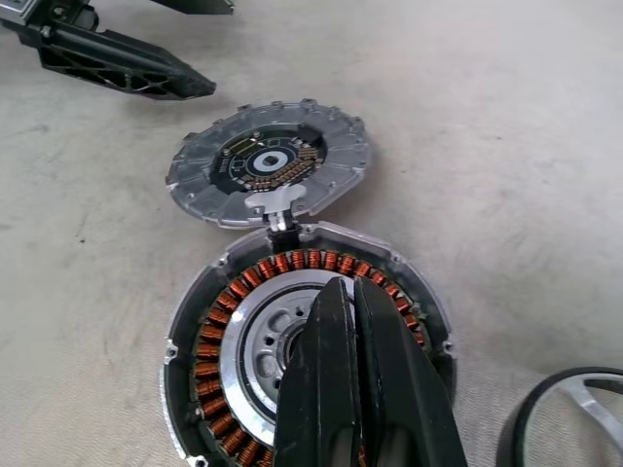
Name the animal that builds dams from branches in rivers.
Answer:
The beaver
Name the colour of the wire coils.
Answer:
Copper orange
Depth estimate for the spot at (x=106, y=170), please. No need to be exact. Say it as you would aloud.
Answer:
One hundred ninety-four millimetres
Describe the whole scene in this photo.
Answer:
A round motor-like device with a ring of wire coils lies open on a pale surface, with a clear-looking disc holding a circuit board attached above it. Dark gripper fingers reach in from the bottom, and another black jointed tool is at the top left. Part of a black-rimmed ring shows at the right edge.
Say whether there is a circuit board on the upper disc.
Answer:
Yes, there is a circuit board in the middle of the upper disc.
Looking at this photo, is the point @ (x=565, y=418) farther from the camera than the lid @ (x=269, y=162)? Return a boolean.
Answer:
False
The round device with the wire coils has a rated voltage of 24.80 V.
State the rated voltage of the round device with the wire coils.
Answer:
24.80 V
